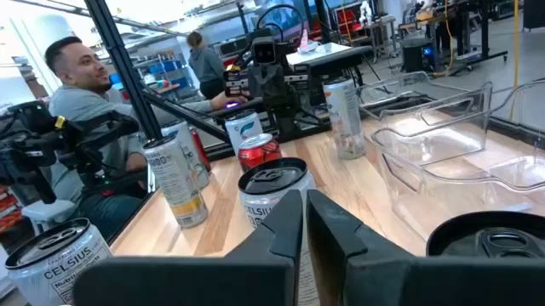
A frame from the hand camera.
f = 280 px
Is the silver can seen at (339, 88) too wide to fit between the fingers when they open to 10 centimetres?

no

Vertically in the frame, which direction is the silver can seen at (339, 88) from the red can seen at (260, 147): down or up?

up

